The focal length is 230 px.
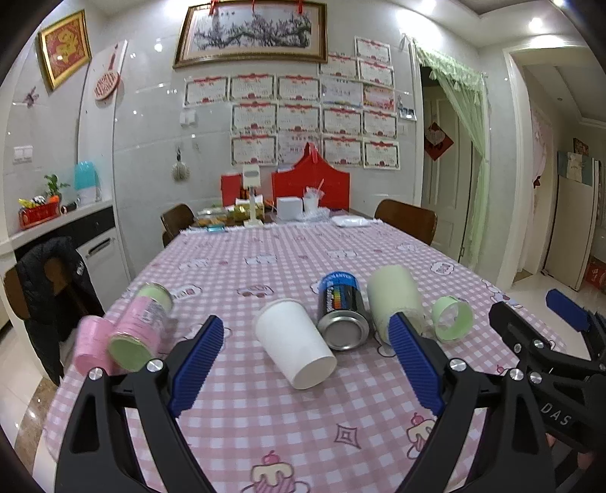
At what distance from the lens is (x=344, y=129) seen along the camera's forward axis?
129.7 cm

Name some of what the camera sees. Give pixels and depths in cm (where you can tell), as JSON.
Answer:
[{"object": "dark can", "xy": [341, 310], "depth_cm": 26.2}, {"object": "pink cup", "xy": [90, 341]}, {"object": "white paper cup", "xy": [293, 343], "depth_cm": 22.4}, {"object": "pink can", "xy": [139, 328], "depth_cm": 21.3}, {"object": "pale green cup", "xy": [394, 298], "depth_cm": 28.0}, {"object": "pink checked tablecloth", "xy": [264, 417], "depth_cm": 18.7}]

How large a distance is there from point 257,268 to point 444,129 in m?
2.380

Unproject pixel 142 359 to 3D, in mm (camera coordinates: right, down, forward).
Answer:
(-192, 124, 204)

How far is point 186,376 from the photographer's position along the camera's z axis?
0.071 meters

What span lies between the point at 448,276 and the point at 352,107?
1252 mm

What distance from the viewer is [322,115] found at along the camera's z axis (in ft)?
4.080

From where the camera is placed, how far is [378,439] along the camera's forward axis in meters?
0.158

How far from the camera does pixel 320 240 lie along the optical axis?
72.4 centimetres

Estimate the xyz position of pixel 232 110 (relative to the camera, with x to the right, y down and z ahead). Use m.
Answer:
(-0.425, -0.833, 1.132)

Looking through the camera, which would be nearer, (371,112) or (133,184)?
(133,184)

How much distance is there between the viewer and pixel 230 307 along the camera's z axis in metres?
0.374

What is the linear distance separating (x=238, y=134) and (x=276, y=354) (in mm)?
1301

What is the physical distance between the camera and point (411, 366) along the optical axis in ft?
0.282

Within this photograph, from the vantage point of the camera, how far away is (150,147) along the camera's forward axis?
3.562ft

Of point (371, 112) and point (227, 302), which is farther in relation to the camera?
point (371, 112)

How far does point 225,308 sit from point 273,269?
0.175 m

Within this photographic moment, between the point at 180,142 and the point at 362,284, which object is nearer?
the point at 362,284
